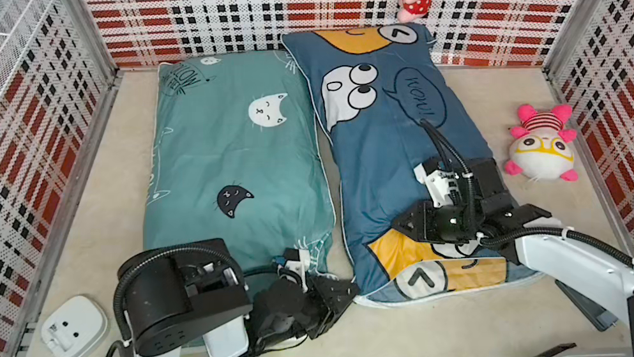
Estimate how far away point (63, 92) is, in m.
1.070
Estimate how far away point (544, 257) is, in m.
0.585
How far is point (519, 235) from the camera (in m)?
0.614
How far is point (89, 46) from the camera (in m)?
1.165
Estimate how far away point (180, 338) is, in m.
0.474
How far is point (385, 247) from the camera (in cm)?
84.8
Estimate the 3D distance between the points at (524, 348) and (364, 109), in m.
0.512
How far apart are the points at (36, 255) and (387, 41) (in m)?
0.877
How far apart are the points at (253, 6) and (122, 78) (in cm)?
40.0
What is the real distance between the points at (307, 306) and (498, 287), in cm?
37.1
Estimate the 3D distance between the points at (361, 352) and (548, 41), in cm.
89.3
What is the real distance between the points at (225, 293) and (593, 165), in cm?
95.9
